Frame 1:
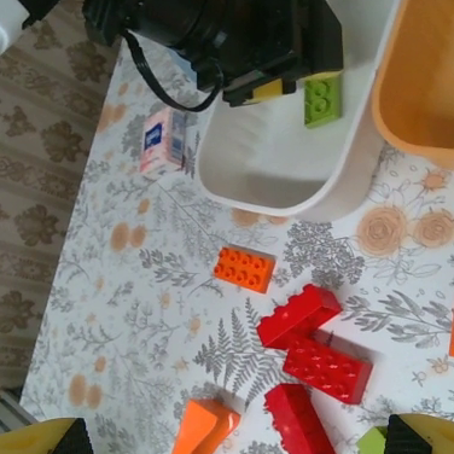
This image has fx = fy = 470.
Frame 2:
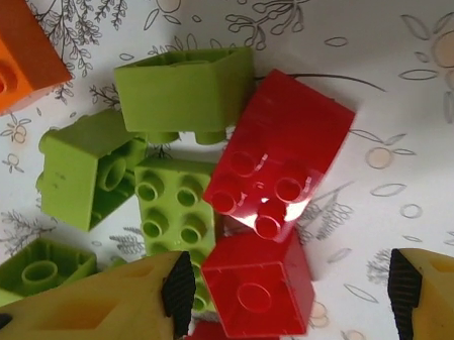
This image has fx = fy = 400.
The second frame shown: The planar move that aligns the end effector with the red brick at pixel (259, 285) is 1.0 cm to the left and 3.7 cm down.
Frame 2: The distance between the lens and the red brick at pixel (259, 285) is 13.4 cm.
